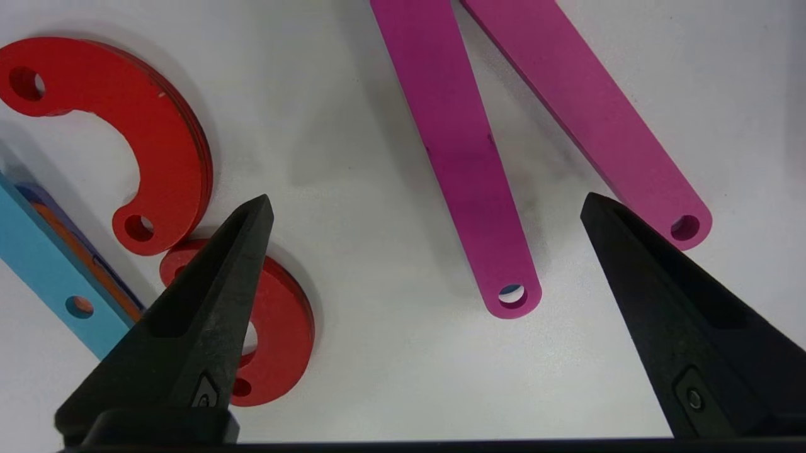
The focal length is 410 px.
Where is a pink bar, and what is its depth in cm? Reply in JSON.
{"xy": [415, 21], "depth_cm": 10.9}
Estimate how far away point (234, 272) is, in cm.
9.2
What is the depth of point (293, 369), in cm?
15.5
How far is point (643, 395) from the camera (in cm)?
16.5
